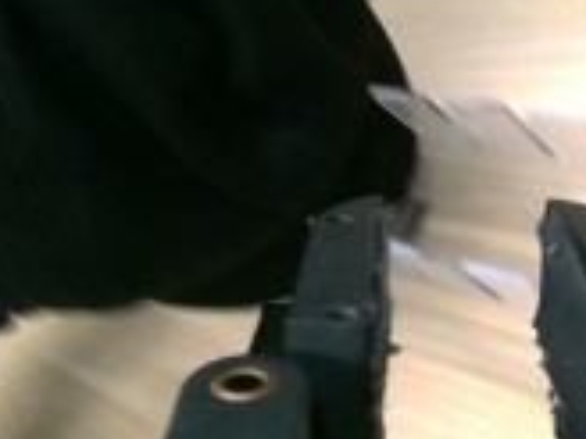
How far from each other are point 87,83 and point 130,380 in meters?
0.249

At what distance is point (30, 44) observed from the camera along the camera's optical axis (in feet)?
0.832

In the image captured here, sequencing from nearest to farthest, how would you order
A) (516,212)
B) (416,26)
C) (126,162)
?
(126,162)
(516,212)
(416,26)

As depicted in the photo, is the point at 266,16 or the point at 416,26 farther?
the point at 416,26

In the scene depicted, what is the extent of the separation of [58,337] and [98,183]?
0.288 metres

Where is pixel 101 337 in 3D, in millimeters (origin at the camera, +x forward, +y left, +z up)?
(499, 115, -73)

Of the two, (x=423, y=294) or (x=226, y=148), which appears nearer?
(x=226, y=148)

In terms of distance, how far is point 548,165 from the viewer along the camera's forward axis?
34.2 cm

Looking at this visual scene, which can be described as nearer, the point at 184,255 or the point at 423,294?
the point at 184,255

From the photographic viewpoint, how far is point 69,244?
0.271m

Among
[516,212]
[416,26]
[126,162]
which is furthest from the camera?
[416,26]

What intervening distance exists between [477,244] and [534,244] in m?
0.029

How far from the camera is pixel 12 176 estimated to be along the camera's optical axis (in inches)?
10.28

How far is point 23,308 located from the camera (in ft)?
0.987

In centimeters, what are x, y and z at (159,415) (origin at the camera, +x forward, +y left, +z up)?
(43.9, 7.1, -10.8)

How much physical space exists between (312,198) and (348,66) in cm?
5.3

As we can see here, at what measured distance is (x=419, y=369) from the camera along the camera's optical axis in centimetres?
35.1

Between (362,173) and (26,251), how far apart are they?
13.8 cm

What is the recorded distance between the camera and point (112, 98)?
0.261m

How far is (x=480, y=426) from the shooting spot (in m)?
0.321

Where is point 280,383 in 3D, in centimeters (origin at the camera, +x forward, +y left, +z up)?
(7.2, 0.1, -1.5)

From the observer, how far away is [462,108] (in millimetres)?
386

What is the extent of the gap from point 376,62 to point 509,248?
0.330 ft
